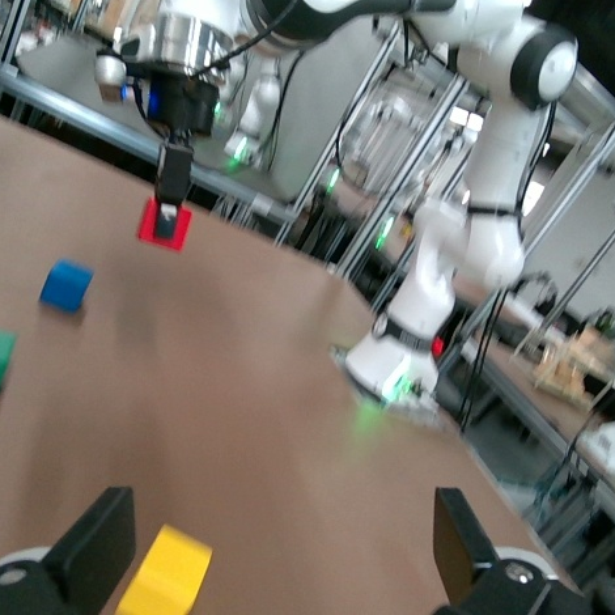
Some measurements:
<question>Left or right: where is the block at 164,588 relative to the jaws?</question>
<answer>Left</answer>
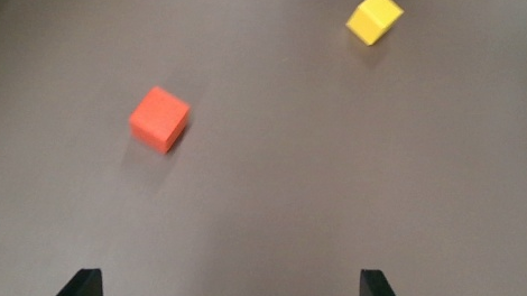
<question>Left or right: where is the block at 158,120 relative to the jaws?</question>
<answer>Left</answer>
